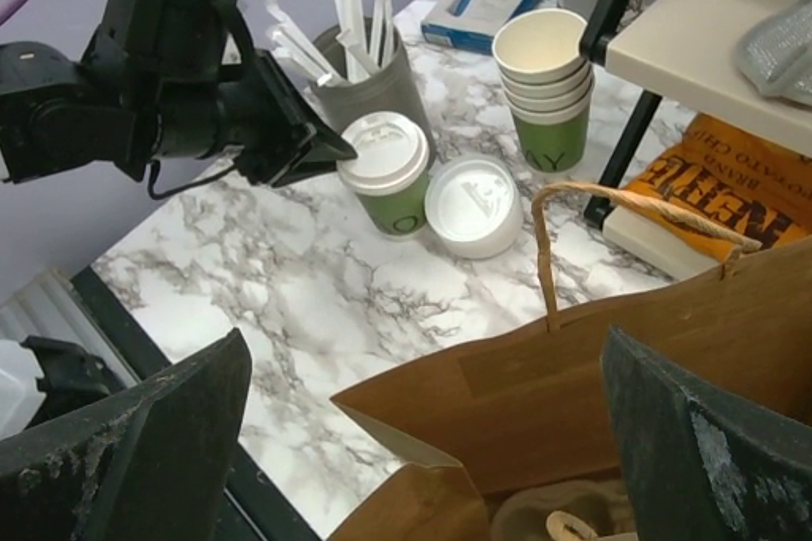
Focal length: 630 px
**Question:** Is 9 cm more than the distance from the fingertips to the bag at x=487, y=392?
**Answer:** No

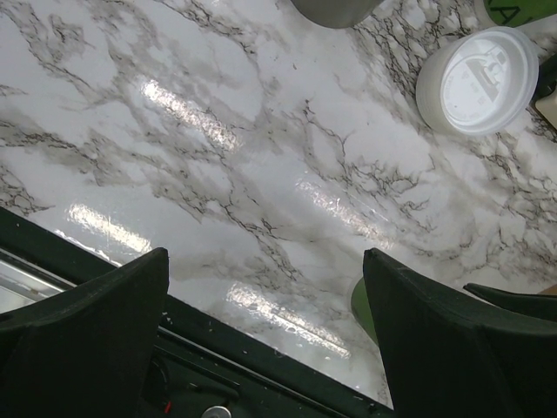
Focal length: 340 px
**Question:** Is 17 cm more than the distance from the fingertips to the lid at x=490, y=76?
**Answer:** No

